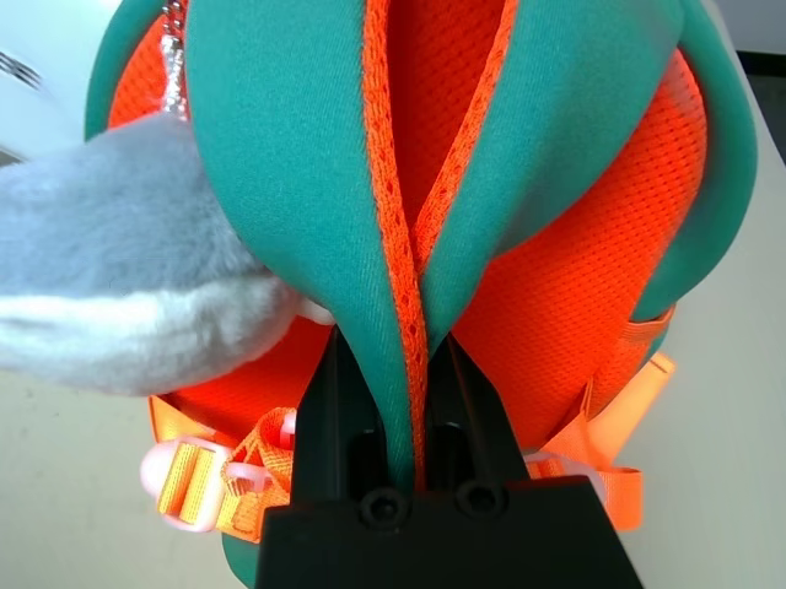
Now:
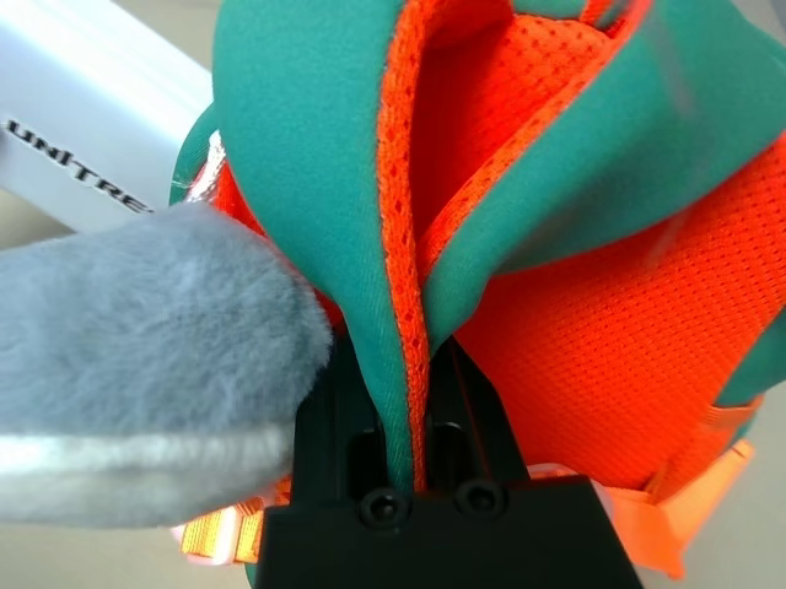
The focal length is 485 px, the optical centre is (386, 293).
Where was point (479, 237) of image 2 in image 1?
moved
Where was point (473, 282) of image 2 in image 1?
moved
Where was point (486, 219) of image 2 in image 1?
moved
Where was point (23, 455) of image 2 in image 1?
out of view
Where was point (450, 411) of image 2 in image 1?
on the gripper
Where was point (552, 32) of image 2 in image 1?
out of view
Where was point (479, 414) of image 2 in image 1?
on the gripper
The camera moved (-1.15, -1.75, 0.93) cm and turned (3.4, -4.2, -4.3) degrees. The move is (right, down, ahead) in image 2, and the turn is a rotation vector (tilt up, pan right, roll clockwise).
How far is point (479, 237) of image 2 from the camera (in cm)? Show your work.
Match in image 1: it moved, so can't triangulate
Depth by eye ≈ 8.5 cm
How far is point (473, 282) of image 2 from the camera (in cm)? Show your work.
Match in image 1: it moved, so can't triangulate
Depth by eye ≈ 8.8 cm
